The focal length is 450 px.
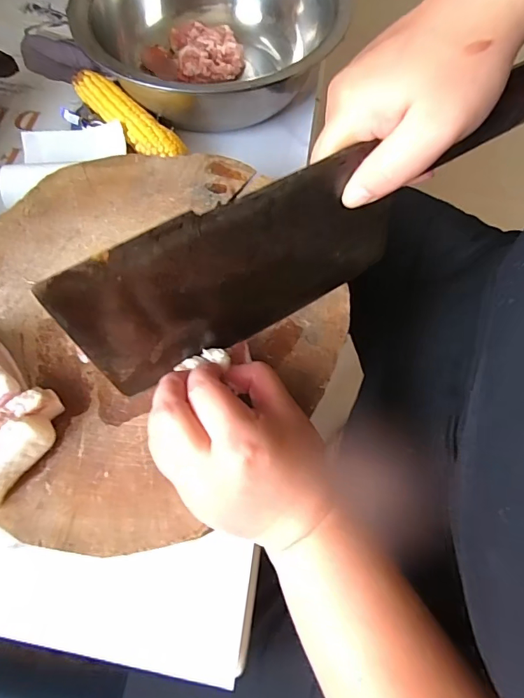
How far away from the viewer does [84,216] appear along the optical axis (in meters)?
0.35

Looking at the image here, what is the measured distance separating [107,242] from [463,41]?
272mm

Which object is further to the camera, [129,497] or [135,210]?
[135,210]

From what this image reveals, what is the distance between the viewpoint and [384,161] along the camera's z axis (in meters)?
0.21

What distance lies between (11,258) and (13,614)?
0.27m

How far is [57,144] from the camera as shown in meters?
0.47

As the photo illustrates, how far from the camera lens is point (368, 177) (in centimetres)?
21.5

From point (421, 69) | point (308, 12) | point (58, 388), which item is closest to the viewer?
point (421, 69)

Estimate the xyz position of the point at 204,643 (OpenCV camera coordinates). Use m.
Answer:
(-0.045, 0.213, 0.357)

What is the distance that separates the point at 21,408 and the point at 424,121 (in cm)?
26.7

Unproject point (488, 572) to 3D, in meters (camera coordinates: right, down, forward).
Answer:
(0.089, 0.086, 0.195)

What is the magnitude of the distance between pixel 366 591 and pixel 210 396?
0.12 metres

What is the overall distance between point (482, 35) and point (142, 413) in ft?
0.90

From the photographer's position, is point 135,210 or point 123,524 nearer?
point 123,524

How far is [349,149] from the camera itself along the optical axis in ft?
0.69

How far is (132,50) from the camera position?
47.5 centimetres

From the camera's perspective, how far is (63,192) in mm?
359

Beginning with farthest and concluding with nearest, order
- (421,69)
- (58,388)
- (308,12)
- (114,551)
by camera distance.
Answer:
(308,12) > (58,388) > (114,551) > (421,69)

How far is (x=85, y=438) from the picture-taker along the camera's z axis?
29.3 cm

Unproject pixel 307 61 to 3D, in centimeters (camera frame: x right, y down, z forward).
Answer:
(4.4, -29.0, 41.5)

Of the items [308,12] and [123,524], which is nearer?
[123,524]

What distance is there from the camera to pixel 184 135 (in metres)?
0.50

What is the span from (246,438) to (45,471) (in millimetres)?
145
